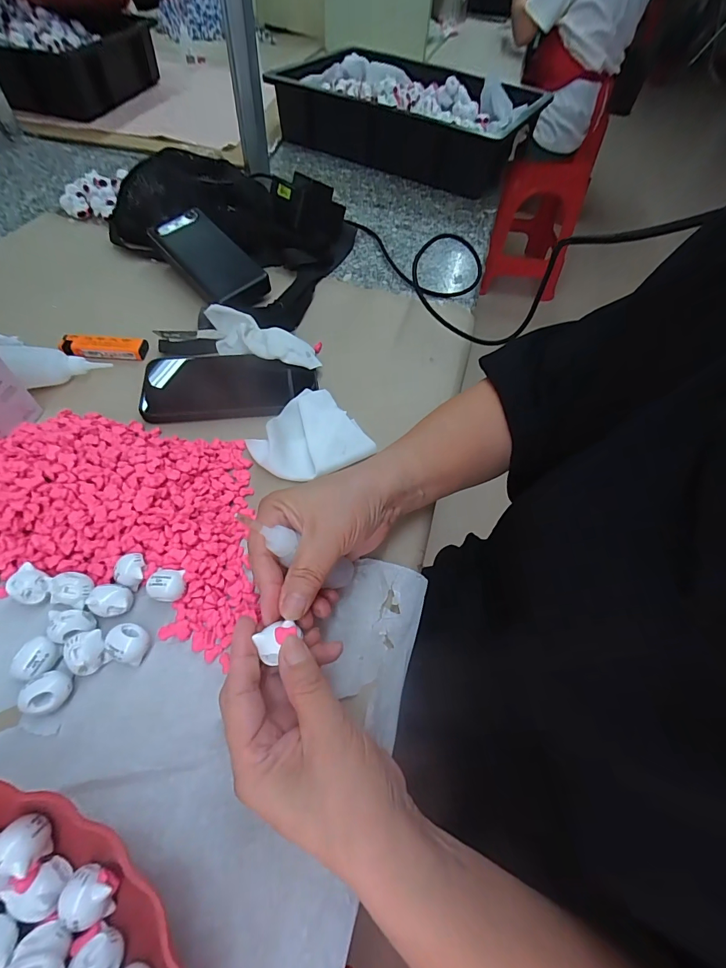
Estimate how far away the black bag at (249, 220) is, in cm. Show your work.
Opposite edges: (135, 165), (329, 274)
Actual size ≈ 27.5 cm
Apparent size = √((329 - 135)² + (274 - 165)²) = 223 px
Focal length ≈ 400 px
Distance from the camera = focal length × actual size / apparent size = 400 × 27.5 / 223 = 49.3 cm
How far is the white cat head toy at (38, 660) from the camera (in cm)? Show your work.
Opposite edges: (10, 674), (58, 645)
Actual size ≈ 3.5 cm
Apparent size = √((58 - 10)² + (674 - 645)²) = 56 px
Distance from the camera = focal length × actual size / apparent size = 400 × 3.5 / 56 = 25.0 cm
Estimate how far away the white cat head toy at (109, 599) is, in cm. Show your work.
Opposite edges: (85, 601), (133, 601)
Actual size ≈ 3.2 cm
Apparent size = 133 - 85 = 48 px
Distance from the camera = focal length × actual size / apparent size = 400 × 3.2 / 48 = 26.7 cm
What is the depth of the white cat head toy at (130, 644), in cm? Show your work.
Opposite edges: (104, 644), (150, 644)
Actual size ≈ 3.0 cm
Apparent size = 150 - 104 = 46 px
Distance from the camera = focal length × actual size / apparent size = 400 × 3.0 / 46 = 26.1 cm
